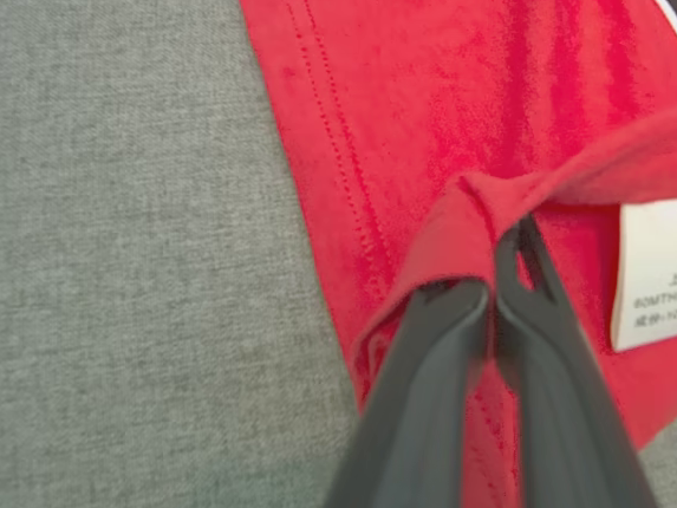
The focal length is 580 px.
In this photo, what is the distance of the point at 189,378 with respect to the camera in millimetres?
142

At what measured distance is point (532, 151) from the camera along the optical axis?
0.147 m

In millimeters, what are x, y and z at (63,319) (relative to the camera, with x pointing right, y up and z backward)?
(-60, -14, -145)

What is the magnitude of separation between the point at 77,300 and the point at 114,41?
0.070m

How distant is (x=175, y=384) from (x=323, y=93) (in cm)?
7.9

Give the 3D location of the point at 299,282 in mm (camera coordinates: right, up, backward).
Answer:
(-9, -7, -146)

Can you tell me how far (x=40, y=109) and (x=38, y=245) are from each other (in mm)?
36

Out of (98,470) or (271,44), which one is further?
(271,44)

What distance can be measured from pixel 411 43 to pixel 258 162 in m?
0.056

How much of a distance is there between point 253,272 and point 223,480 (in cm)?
4.6

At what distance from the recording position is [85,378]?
14.2 cm

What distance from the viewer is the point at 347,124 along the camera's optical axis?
0.154 metres

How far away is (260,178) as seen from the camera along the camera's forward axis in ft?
0.502

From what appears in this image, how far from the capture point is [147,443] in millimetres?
139

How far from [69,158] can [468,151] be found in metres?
0.100

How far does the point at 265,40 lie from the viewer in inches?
6.35

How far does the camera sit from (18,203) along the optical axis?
0.152 metres

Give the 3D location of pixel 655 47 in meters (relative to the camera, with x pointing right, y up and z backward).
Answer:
(0.097, 0.064, -0.157)

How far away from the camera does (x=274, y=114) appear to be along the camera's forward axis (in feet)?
0.511
